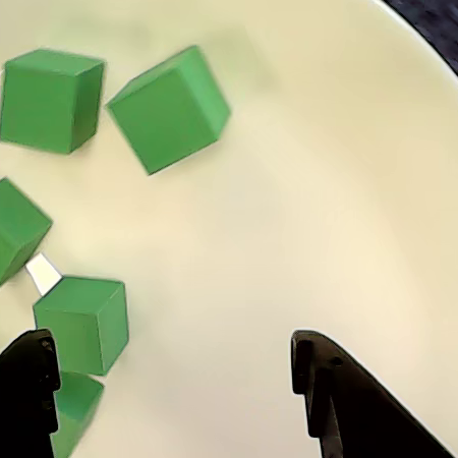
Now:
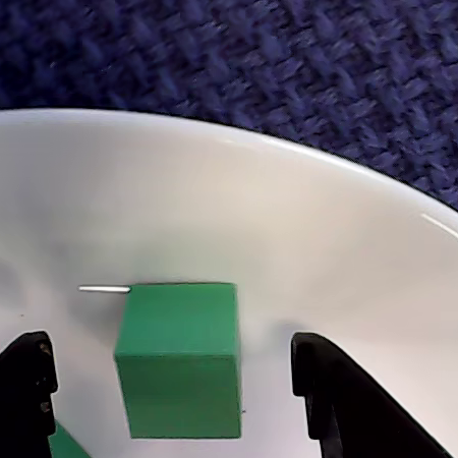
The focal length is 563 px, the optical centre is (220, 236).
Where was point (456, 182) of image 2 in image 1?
out of view
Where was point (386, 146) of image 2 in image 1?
out of view
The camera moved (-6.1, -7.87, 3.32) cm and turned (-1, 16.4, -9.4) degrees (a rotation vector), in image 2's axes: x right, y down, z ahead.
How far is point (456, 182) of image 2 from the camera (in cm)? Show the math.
Same point in image 1: out of view, so can't triangulate
Depth by eye ~ 10.0 cm
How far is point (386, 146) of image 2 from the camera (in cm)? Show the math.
Same point in image 1: out of view, so can't triangulate
Depth by eye ~ 9.8 cm
